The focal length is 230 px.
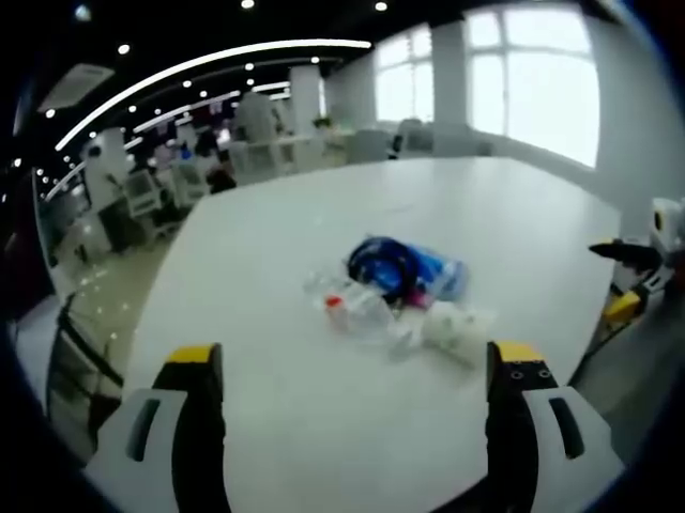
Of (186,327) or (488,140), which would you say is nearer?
(186,327)

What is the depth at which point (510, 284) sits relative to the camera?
34.6cm

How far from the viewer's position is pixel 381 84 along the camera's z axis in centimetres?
364.1

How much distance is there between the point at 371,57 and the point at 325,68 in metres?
1.97

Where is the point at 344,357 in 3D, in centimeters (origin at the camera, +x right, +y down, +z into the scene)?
(-0.9, 13.4, 26.6)

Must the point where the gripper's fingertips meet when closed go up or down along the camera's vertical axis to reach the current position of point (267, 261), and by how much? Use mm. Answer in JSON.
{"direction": "up", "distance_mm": 30}

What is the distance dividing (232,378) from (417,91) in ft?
13.41

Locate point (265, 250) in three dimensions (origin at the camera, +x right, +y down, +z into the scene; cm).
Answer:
(-19.0, -0.2, 48.1)

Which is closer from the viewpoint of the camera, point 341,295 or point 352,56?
point 341,295

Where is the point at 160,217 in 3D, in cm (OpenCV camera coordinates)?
(-250.4, -44.3, 216.0)

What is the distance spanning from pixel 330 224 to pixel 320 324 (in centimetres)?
30.9

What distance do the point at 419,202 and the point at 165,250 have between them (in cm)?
270.8

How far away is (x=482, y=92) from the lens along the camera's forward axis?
1934 mm

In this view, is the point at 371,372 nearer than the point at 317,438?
No

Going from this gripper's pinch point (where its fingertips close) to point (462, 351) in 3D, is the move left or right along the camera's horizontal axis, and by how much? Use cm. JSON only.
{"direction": "right", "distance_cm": 13.0}

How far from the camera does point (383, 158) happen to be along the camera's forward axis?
4.890ft

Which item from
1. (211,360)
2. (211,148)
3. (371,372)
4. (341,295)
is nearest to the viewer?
(211,360)

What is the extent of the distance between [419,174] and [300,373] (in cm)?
94.0

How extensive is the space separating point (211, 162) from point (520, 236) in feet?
8.51

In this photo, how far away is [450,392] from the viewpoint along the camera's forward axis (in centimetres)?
20.9

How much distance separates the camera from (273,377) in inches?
9.38

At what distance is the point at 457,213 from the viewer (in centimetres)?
60.6

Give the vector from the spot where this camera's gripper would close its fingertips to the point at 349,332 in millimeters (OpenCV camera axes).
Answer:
(0, 61, 172)

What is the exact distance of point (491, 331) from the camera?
0.27 meters

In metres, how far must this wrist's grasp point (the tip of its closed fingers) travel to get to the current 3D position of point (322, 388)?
0.15

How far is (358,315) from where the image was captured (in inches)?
10.71

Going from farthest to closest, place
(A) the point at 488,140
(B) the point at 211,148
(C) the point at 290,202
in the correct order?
(A) the point at 488,140
(B) the point at 211,148
(C) the point at 290,202
